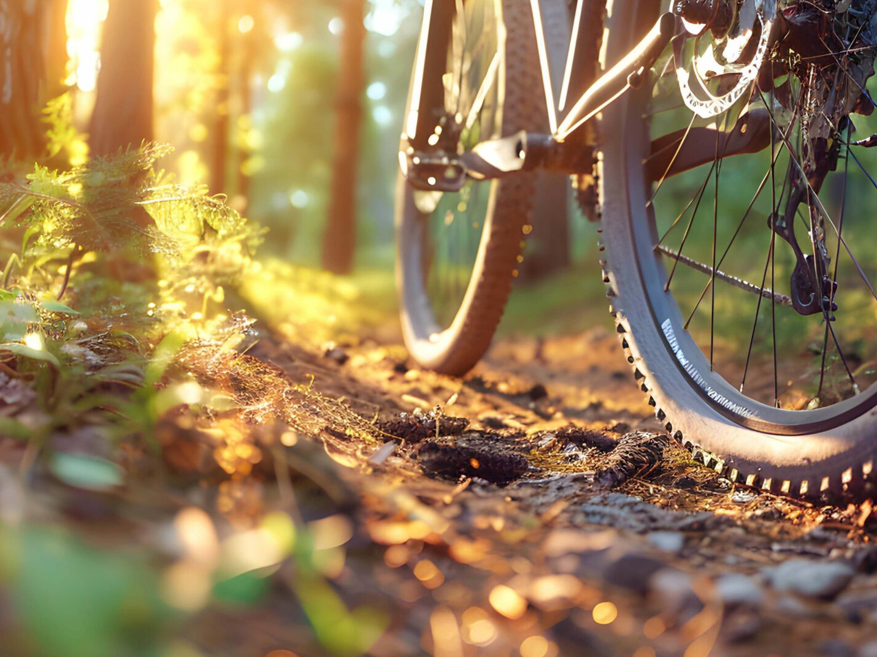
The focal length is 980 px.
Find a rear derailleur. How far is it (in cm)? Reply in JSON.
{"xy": [783, 225], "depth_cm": 81.7}
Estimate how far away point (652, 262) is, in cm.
99.1
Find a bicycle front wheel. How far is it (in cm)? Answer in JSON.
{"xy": [482, 211], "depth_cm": 151.6}
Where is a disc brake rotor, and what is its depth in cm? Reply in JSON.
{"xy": [735, 45], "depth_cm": 84.4}
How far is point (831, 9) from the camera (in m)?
0.75
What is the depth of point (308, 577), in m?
0.50
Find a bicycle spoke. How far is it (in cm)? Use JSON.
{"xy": [836, 274], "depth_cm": 78.3}
